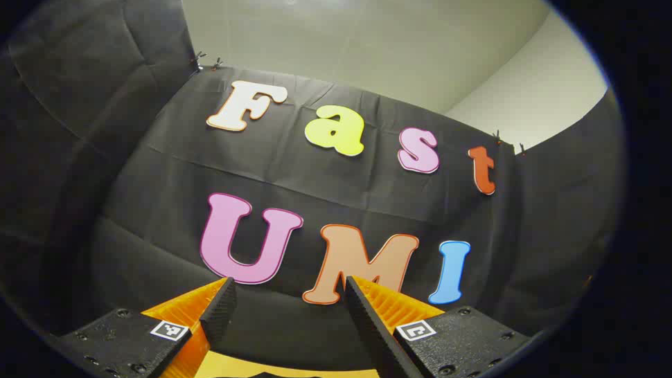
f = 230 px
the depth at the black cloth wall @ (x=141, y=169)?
About 55.5 cm.
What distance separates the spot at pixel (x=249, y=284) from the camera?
About 55.4 cm.
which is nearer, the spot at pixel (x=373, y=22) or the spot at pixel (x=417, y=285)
The spot at pixel (x=417, y=285).
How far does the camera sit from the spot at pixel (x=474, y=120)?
About 146.8 cm.
